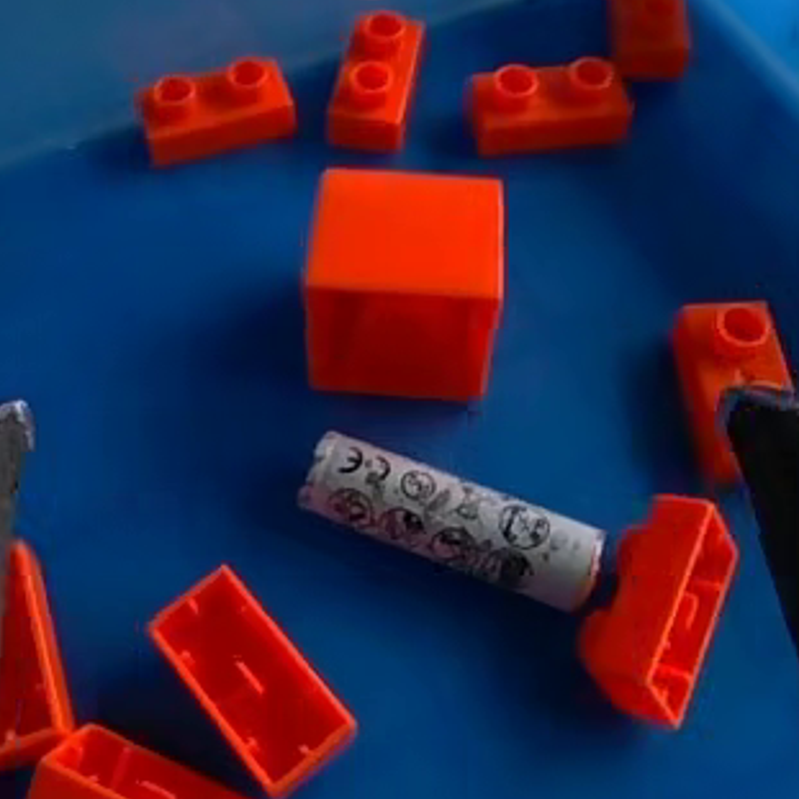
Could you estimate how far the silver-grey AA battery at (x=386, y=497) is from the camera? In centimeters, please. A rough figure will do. 16 centimeters.
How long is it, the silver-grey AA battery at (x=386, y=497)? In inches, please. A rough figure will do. 2 inches.
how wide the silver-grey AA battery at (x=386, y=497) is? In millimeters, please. 13 millimeters.
